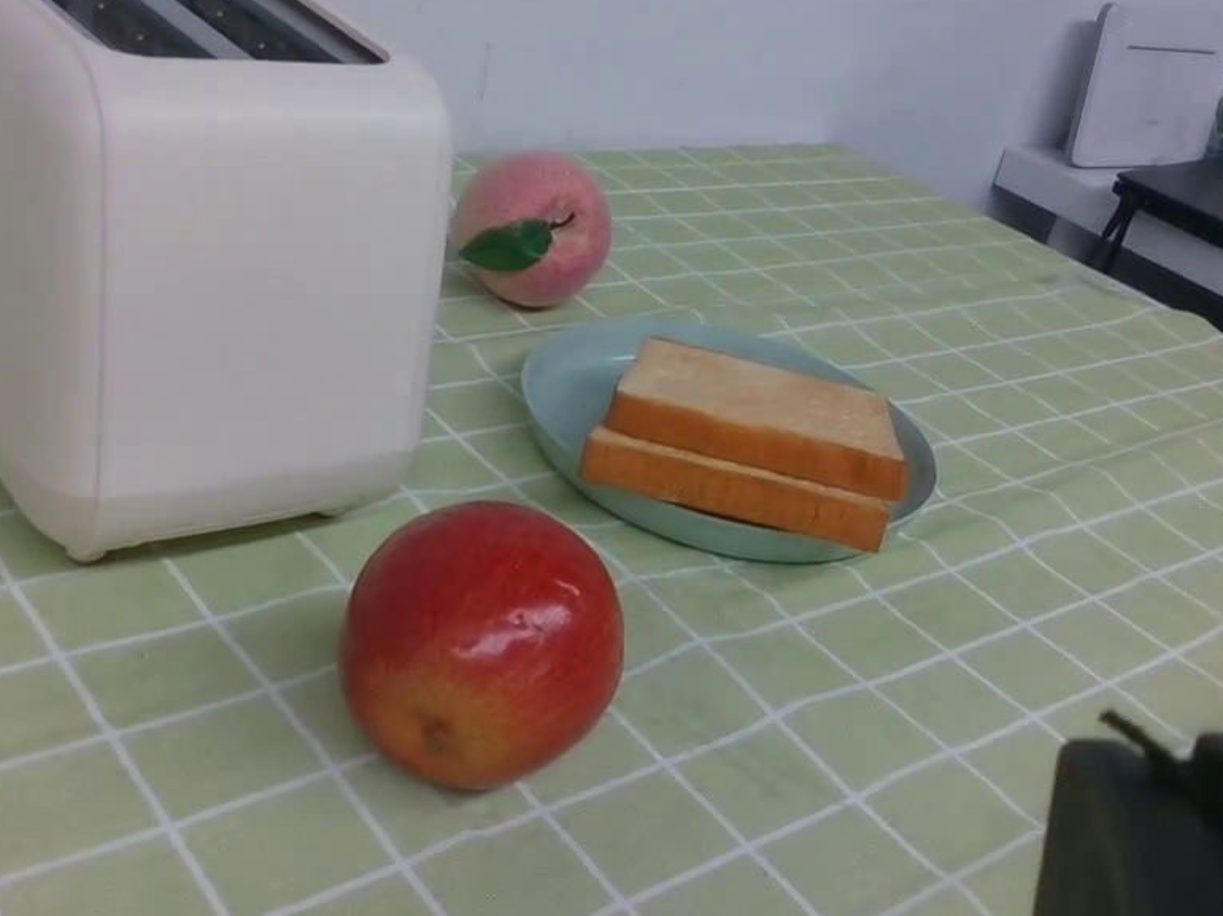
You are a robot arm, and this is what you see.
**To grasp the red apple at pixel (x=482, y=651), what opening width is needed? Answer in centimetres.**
Looks like 8.1 cm.

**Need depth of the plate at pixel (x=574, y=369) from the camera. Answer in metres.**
Close to 0.662 m.

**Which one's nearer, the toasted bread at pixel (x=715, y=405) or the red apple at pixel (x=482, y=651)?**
The red apple is closest.

